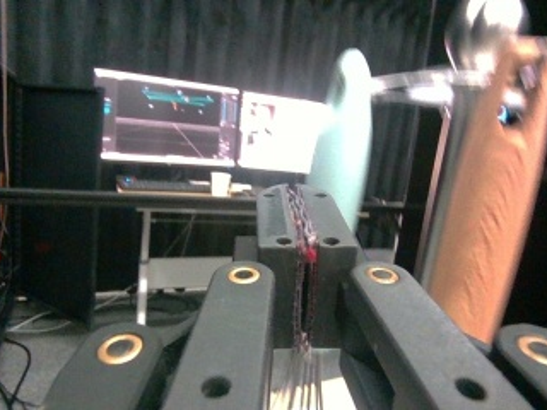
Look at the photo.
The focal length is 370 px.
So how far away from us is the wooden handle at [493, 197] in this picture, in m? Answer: Approximately 0.155 m.
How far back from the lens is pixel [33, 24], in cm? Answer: I'd say 161.7 cm.
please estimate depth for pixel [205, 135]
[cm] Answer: Close to 159.3 cm.
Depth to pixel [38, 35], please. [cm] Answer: 163.2 cm or so.
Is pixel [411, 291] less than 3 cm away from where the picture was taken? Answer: no
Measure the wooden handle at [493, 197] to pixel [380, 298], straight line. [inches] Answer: I'd say 4.5 in.
